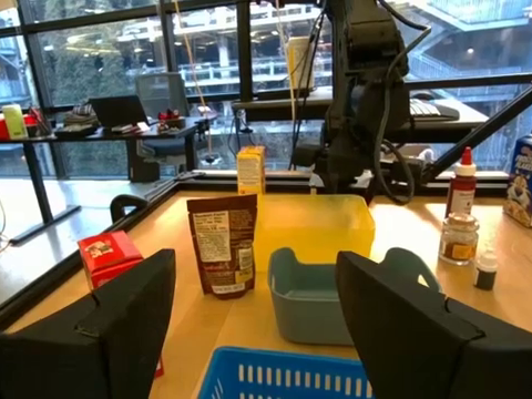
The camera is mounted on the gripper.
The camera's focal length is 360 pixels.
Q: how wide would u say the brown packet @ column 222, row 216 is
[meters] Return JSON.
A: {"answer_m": 0.065}
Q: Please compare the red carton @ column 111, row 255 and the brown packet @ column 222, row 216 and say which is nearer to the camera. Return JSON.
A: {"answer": "red carton"}
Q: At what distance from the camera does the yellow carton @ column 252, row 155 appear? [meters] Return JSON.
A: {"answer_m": 0.596}
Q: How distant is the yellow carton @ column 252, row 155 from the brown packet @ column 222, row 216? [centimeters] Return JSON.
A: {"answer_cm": 22.1}
